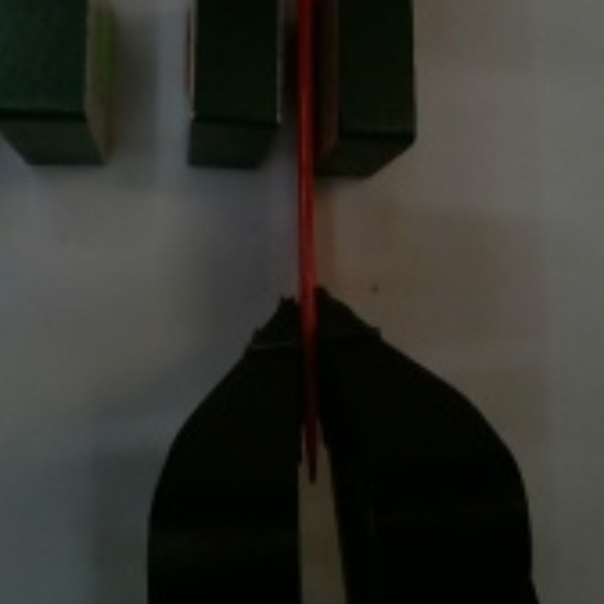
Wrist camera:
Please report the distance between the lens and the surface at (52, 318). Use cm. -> 13.2 centimetres
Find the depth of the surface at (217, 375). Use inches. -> 5.4 inches
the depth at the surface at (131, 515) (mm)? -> 134 millimetres
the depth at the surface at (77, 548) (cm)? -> 13.2 centimetres
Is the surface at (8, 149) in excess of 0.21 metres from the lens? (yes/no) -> No
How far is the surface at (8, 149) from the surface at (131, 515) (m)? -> 0.073 metres
